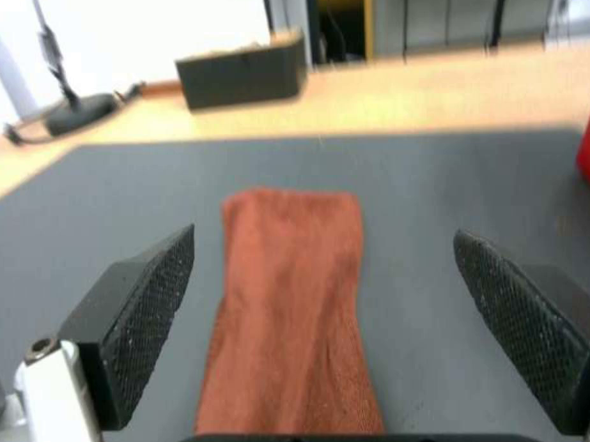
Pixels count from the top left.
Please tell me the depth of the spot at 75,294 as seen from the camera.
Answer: ~29.5 centimetres
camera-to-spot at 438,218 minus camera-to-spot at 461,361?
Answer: ~9.3 centimetres
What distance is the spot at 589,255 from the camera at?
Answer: ~23.3 centimetres
